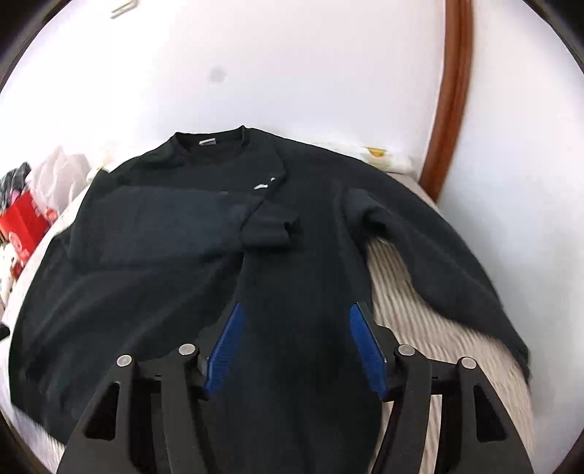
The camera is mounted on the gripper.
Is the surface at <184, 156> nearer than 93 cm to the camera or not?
yes
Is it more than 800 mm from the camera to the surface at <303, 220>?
no
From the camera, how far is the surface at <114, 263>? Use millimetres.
200 mm
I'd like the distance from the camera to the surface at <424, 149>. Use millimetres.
503 mm
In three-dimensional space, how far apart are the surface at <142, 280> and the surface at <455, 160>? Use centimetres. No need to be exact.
68 cm
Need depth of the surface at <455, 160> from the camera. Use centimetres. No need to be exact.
44 cm
